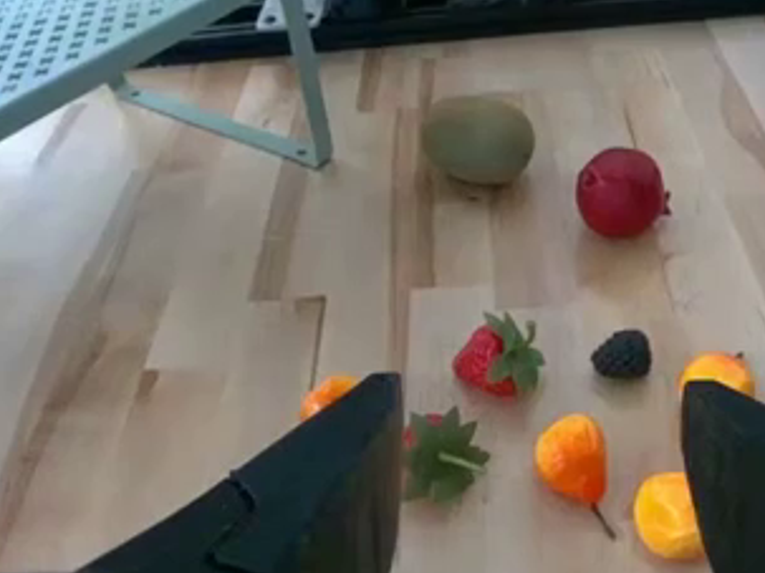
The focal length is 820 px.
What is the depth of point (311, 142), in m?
0.52
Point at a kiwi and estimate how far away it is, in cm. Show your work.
Location: (475, 124)
Endpoints: (422, 141), (533, 141)
Size in the image = 533 - 422 = 111 px
Real size ≈ 6.5 cm
Distance = focal length * real size / size in the image = 820 * 6.5 / 111 = 48.0 cm
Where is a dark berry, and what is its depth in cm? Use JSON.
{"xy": [622, 359], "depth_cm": 36.4}
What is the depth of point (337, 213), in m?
0.48
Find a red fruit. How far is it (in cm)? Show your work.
Location: (622, 198)
Endpoints: (576, 194), (667, 194)
Size in the image = 667 - 576 = 91 px
Real size ≈ 4.8 cm
Distance = focal length * real size / size in the image = 820 * 4.8 / 91 = 43.3 cm
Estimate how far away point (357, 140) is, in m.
0.54
